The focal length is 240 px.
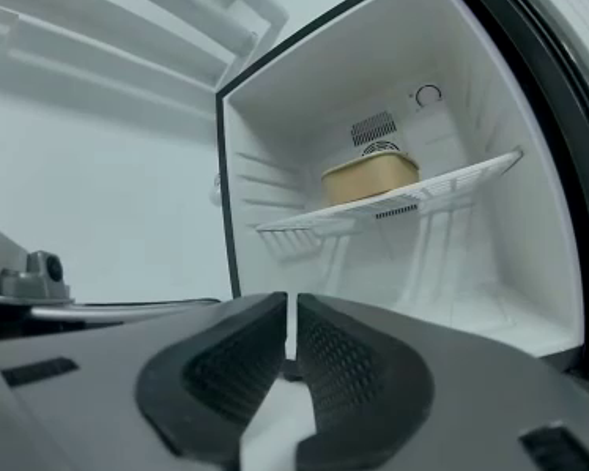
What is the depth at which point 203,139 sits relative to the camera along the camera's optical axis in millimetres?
981

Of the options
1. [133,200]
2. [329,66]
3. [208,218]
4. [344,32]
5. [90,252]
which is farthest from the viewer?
[208,218]

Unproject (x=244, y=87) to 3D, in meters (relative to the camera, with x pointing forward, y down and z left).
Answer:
(0.342, -0.245, 0.086)

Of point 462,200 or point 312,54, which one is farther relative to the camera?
point 462,200

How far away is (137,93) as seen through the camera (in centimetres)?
74.3

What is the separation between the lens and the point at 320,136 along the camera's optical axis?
1.602 ft

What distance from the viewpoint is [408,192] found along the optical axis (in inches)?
9.92

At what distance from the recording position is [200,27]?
0.71 meters

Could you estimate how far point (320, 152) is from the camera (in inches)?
19.37

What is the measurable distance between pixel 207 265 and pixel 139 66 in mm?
892

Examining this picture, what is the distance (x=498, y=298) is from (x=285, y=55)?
47.2cm

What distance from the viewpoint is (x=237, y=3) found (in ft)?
3.08

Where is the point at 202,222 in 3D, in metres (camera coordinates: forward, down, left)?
(0.925, -0.042, 0.370)

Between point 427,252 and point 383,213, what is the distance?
0.344 ft

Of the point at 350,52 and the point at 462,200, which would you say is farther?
the point at 462,200

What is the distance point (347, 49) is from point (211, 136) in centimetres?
90.0

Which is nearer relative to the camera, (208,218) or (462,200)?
(462,200)

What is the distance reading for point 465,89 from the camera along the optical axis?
258 mm

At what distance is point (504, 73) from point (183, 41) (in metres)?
1.17

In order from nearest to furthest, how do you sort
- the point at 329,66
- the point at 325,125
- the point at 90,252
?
the point at 329,66 → the point at 325,125 → the point at 90,252

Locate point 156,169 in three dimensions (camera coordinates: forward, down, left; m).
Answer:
(0.801, -0.232, 0.527)

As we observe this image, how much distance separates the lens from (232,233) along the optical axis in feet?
1.16

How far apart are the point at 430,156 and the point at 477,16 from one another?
247 millimetres
